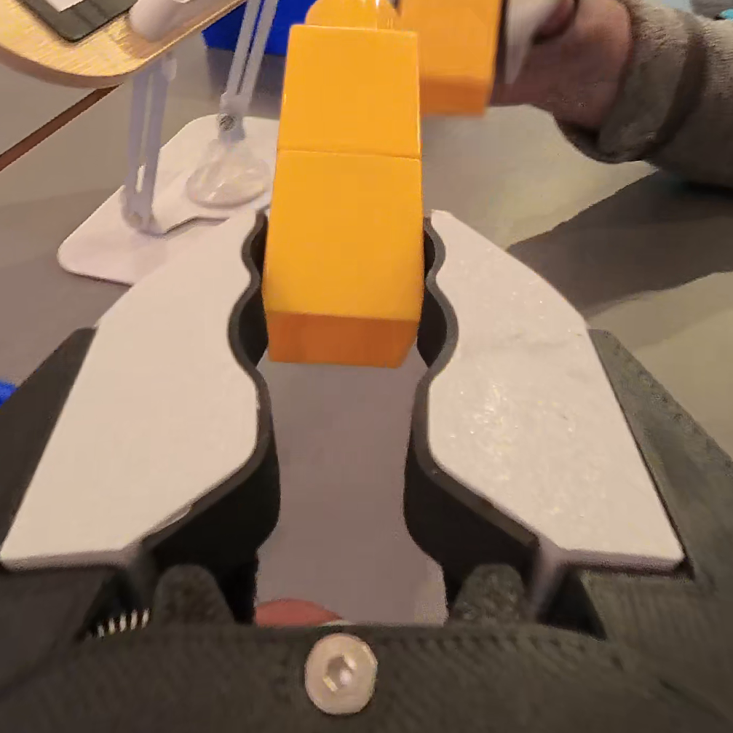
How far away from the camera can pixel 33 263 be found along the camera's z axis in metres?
0.383

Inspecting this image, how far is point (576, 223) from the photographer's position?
0.406 m

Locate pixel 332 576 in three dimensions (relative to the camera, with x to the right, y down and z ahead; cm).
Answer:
(-1.5, 8.1, 25.9)

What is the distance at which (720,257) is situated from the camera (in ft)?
1.252

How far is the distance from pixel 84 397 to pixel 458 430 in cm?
5.0

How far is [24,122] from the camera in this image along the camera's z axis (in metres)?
0.509

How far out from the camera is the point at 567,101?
1.102ft

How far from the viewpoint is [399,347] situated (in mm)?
123

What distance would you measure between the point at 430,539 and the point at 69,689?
0.043 m

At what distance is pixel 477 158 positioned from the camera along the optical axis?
46.2 cm

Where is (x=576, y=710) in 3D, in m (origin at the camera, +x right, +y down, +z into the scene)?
(0.017, 0.026, 0.053)

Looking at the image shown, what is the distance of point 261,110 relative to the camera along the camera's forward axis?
0.519 meters

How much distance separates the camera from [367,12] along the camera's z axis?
13.5 cm

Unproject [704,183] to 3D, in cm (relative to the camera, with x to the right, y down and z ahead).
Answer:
(23.9, -13.4, 40.8)
